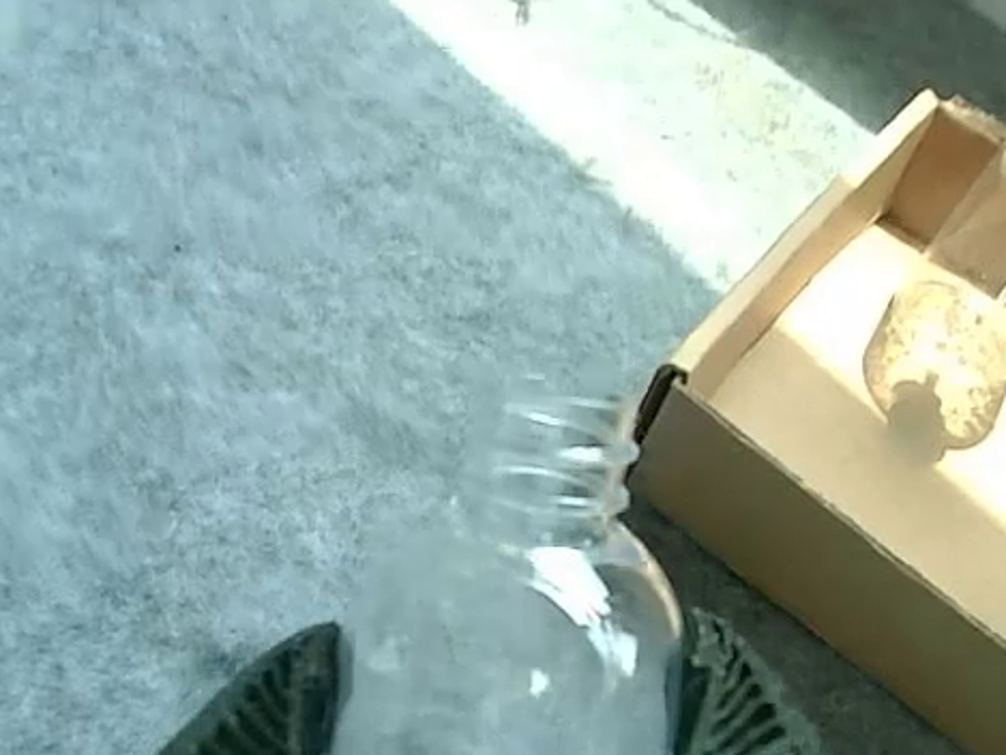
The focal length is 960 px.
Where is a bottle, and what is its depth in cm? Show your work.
Location: (507, 633)
Edges: (353, 672), (663, 692)
Size in the image = √((663 - 353)² + (692 - 672)²) = 311 px
Physical size ≈ 3.8 cm
Distance = focal length × physical size / size in the image = 960 × 3.8 / 311 = 11.7 cm
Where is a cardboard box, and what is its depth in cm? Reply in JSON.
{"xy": [771, 419], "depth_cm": 25.4}
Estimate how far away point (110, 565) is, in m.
0.196
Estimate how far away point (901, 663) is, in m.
0.207
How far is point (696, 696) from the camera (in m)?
0.111
